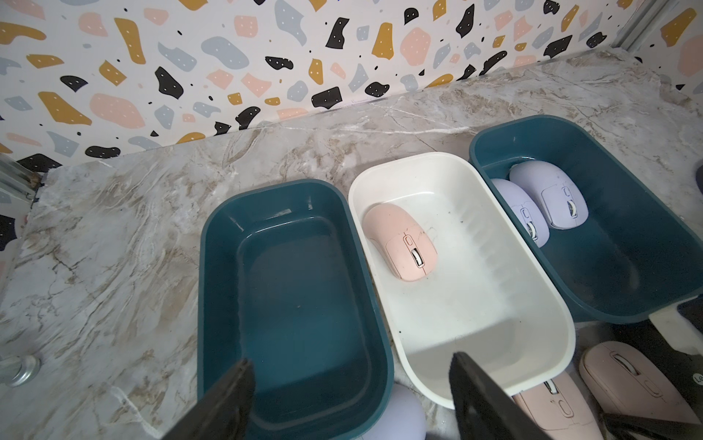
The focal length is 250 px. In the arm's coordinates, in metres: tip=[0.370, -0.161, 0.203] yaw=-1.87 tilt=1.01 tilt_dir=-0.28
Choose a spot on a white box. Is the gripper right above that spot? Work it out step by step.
White box: pixel (475, 304)
Spot straight below the gripper: (350, 379)
Offset right in the image ~ 0.147 m
Offset up in the image ~ 0.070 m
Image right, in the arm's axes = (cos(yaw), sin(yaw)) = (cos(-1.87), sin(-1.87)) = (-0.295, -0.956)
Image up, in the arm's axes = (-sin(yaw), cos(yaw)) = (0.956, -0.295)
Move = offset right * image right + offset up * image up = 0.147 * (-0.295, -0.956) + 0.070 * (0.956, -0.295) = (0.024, -0.161) m
Goal = tip + move = (0.370, -0.161) + (0.024, -0.161) = (0.394, -0.322) m
Length of the move = sqrt(0.024**2 + (-0.161)**2) = 0.163 m
Lined up (within 0.02 m)? 0.163 >= 0.02, so no
